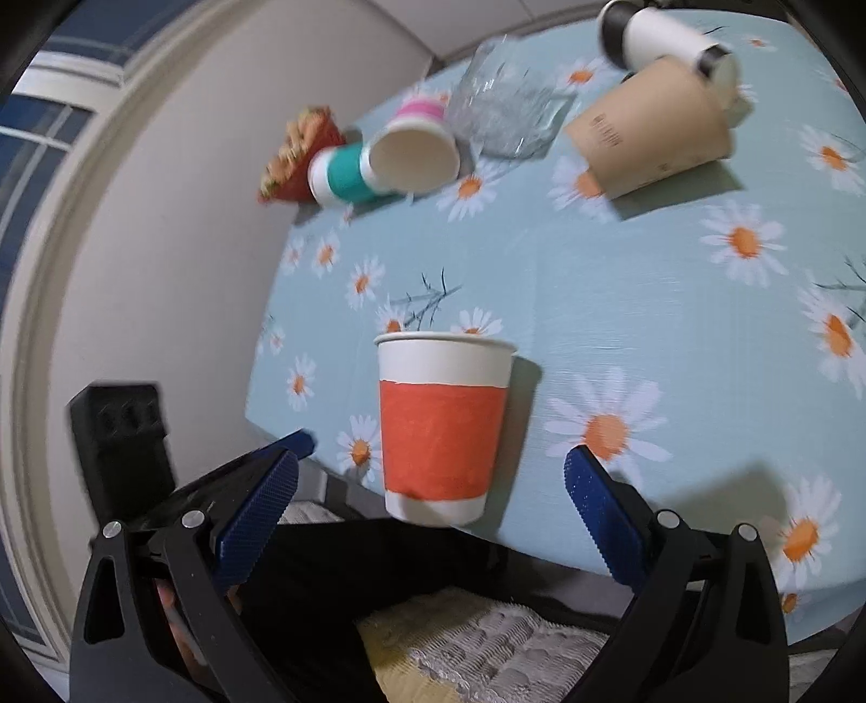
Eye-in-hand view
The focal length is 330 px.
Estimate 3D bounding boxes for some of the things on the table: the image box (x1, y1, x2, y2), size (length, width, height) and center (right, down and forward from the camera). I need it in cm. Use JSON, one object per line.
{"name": "orange and white cup", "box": [375, 332, 516, 527], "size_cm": [9.3, 4.9, 7.0], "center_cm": [0.9, 4.2, 16.5]}

